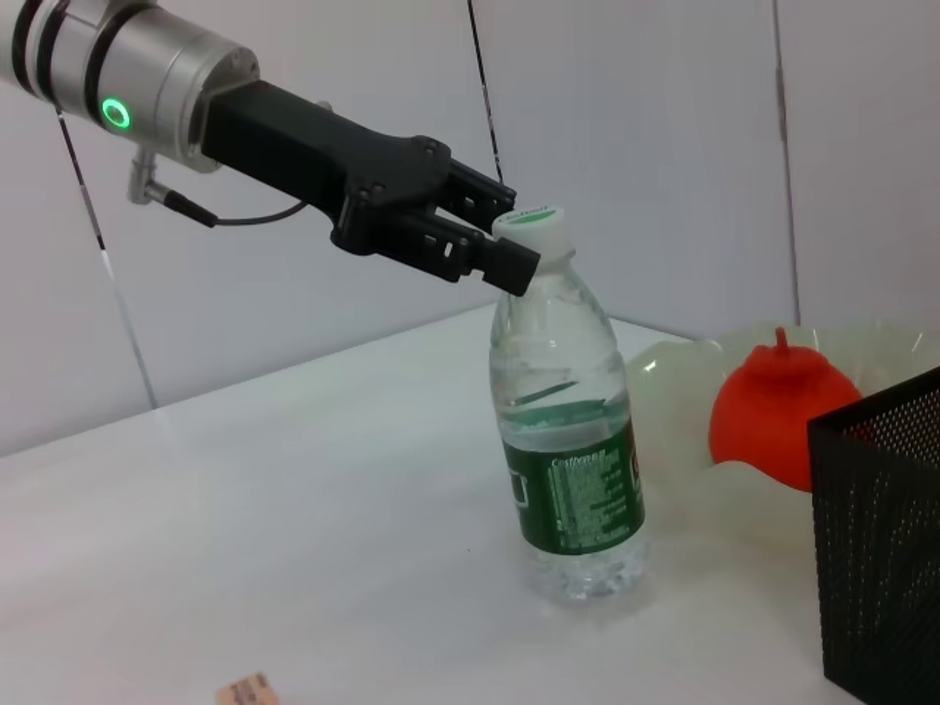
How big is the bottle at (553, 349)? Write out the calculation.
Real size ~ 18.8 cm
Edge pixels: (535, 210), (588, 599)
Size in the image = sqrt((588 - 535)**2 + (599 - 210)**2) = 393 px
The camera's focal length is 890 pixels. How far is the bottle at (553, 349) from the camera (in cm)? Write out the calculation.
Distance from the camera = focal length * real size / size in the image = 890 * 18.8 / 393 = 42.6 cm
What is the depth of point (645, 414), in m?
0.545
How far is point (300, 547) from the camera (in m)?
0.535
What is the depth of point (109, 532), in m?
0.604
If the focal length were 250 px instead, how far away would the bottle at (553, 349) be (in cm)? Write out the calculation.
Distance from the camera = focal length * real size / size in the image = 250 * 18.8 / 393 = 12.0 cm
